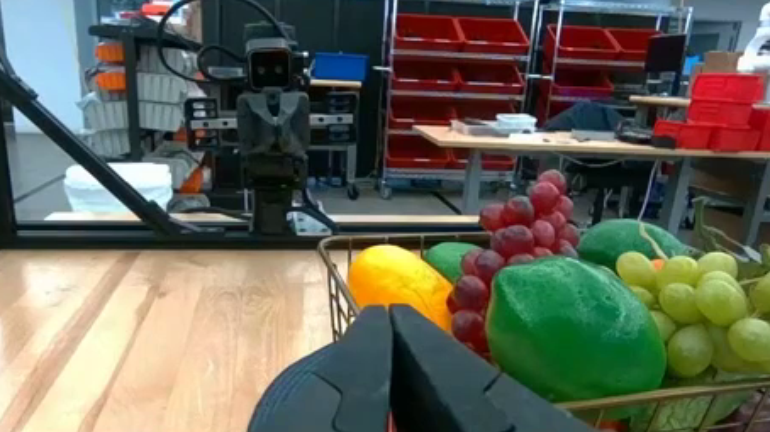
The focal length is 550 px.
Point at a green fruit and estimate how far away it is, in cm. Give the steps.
Location: (575, 344)
Endpoints: (487, 329), (657, 329)
Size in the image = 657 - 487 = 170 px
Physical size ≈ 6.9 cm
Depth = focal length × physical size / size in the image = 550 × 6.9 / 170 = 22.3 cm
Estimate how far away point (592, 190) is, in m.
3.444
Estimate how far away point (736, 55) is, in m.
2.971
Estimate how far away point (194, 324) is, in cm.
53.6
